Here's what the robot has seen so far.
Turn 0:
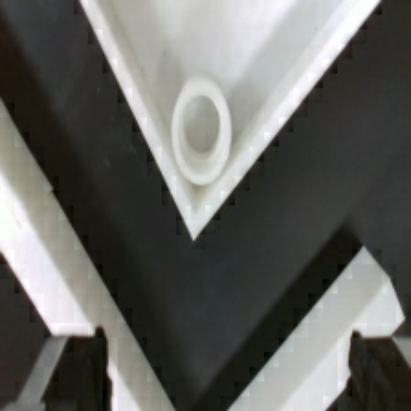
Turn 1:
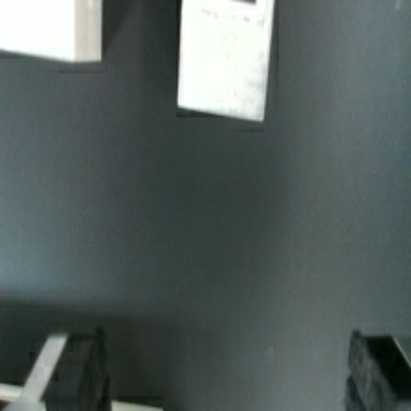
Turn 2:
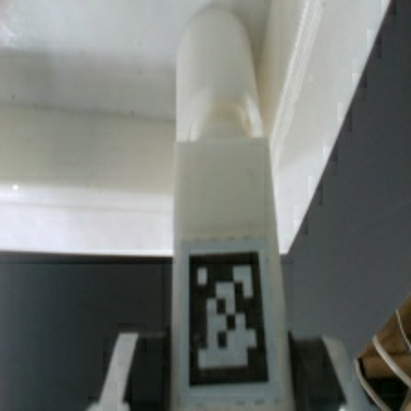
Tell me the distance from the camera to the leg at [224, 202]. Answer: It's 77 millimeters away.
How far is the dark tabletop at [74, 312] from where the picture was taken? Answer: Its depth is about 225 millimeters.
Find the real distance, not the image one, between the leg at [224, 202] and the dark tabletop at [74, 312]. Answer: Somewhere around 190 millimeters.
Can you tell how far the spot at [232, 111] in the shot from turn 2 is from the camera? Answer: I'd say 97 millimeters.
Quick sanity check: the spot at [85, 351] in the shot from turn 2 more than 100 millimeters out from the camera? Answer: yes
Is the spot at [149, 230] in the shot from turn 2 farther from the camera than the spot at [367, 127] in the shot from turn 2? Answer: no
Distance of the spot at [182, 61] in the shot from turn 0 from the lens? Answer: Looks like 162 millimeters.
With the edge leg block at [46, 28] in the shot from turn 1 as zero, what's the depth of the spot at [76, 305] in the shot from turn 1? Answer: It's 49 millimeters farther away.
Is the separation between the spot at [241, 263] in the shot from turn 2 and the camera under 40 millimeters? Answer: no
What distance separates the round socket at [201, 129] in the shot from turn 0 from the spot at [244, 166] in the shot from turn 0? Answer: It comes to 35 millimeters.
